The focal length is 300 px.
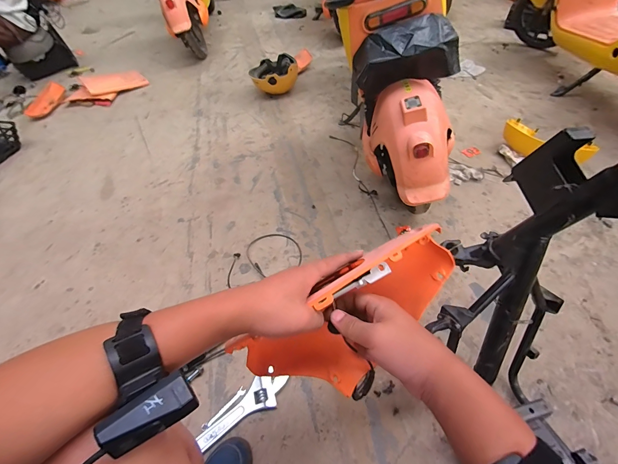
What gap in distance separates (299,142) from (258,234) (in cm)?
56.2

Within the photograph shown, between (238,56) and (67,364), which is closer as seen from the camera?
(67,364)

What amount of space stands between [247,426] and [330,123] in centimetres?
128.5

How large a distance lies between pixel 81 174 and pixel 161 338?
1338mm

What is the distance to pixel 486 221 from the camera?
1037 mm

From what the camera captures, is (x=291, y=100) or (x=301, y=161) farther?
(x=291, y=100)

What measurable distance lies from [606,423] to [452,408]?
2.397 ft

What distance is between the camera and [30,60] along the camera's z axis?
1.775 m

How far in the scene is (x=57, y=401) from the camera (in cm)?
22.3

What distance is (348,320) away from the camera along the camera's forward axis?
0.324 meters

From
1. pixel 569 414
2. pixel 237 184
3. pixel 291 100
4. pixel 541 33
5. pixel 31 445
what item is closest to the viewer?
pixel 31 445

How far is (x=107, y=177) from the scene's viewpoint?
1233mm

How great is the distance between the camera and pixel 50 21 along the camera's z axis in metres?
1.885

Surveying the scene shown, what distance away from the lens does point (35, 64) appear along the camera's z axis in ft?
5.959

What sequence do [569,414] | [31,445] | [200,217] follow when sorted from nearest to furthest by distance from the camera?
[31,445]
[569,414]
[200,217]

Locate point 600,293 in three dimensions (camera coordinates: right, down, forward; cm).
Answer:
(83.9, 17.8, 85.5)

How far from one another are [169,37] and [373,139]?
6.717 ft

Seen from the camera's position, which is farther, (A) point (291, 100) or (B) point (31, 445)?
(A) point (291, 100)

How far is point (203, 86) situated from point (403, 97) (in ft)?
4.716

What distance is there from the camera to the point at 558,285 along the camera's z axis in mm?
881

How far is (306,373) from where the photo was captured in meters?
0.408

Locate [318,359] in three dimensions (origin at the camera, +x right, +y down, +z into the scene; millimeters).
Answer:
(14, 179, 416)

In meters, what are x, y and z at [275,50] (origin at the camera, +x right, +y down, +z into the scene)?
(-0.241, -1.277, 2.092)
